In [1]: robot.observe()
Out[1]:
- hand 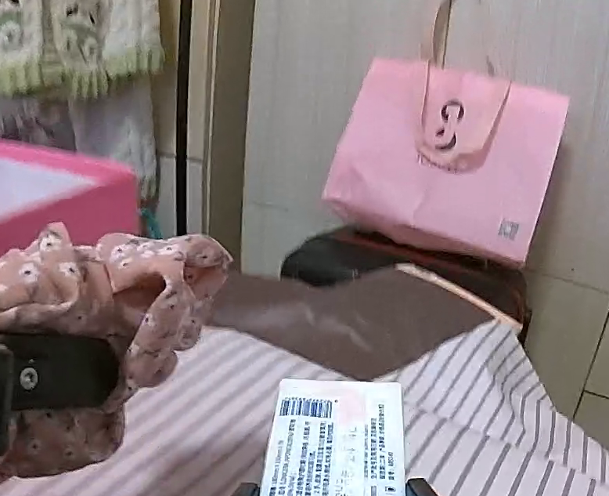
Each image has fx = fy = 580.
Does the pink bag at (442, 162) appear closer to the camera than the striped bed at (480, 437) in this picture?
No
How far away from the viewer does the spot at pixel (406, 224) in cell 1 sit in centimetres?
82.4 cm
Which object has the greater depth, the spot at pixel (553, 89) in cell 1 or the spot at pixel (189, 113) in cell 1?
The spot at pixel (189, 113) in cell 1
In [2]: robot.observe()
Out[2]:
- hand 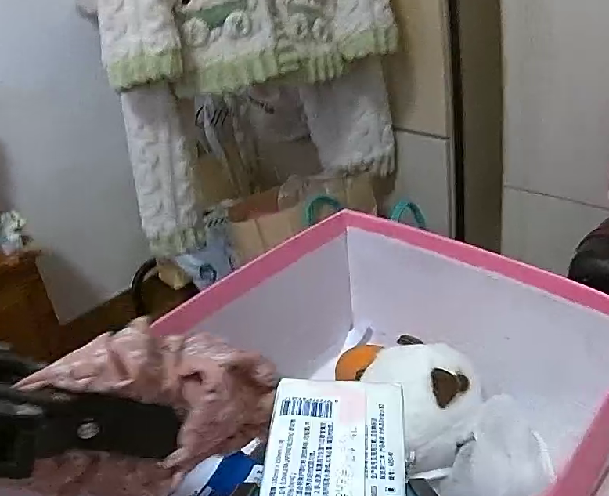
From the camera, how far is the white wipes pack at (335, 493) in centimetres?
12.8 cm
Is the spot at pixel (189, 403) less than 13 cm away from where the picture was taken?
No
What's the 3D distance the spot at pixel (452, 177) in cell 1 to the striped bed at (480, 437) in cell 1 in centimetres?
56.6 cm
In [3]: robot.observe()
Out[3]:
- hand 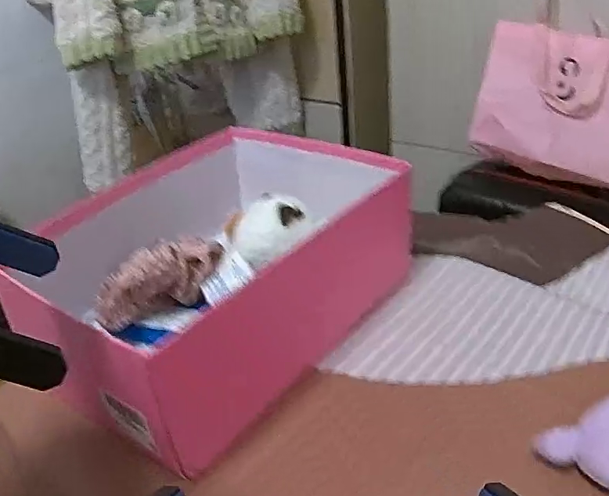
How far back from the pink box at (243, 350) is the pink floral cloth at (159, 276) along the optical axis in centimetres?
8.8 cm
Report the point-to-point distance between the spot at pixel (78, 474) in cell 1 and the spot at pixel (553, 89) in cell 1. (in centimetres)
83.3 cm
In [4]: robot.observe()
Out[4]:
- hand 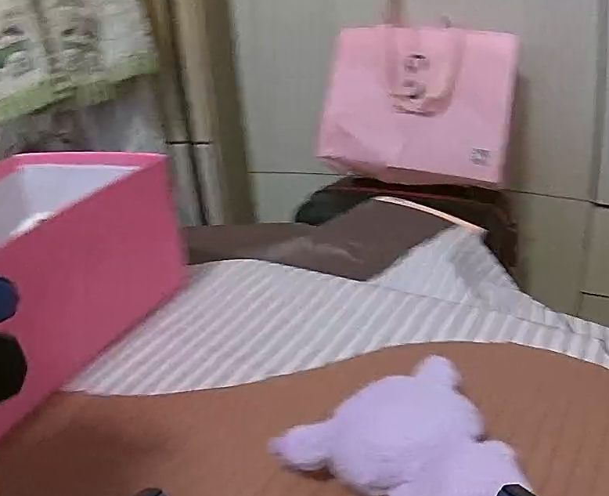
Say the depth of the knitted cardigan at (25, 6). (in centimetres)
104.4 cm
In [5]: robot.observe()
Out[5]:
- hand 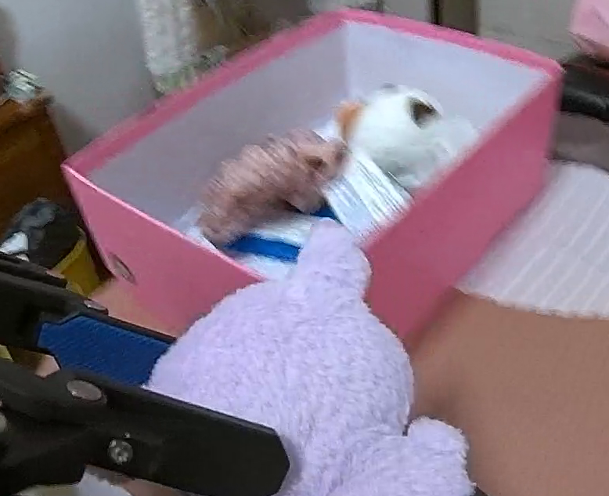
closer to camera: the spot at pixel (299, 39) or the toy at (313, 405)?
The toy at (313, 405)
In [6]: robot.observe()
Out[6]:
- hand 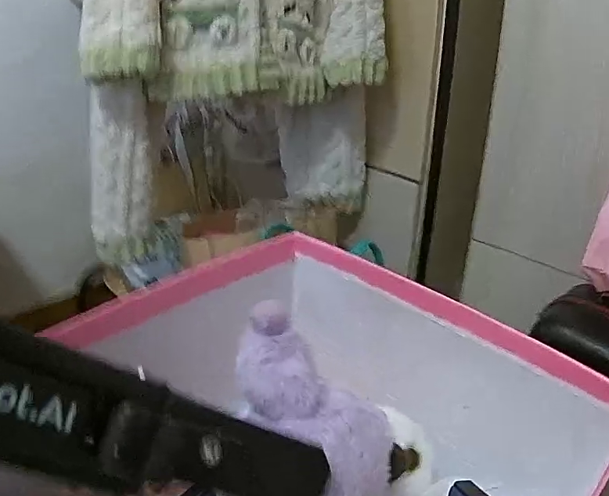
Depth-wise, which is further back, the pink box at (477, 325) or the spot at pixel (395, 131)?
The spot at pixel (395, 131)
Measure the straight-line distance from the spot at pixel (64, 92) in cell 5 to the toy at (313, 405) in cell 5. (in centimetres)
168.2 cm
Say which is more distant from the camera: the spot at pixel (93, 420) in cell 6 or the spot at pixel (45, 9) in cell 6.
The spot at pixel (45, 9) in cell 6
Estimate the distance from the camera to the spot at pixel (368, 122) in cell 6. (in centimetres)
123.8 cm
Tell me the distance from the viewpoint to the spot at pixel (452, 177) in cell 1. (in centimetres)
80.2 cm
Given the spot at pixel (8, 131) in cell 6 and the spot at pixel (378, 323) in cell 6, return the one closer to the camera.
The spot at pixel (378, 323) in cell 6
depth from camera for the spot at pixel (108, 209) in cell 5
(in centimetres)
32.9 cm
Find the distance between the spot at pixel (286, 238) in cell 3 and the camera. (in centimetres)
48.4 cm
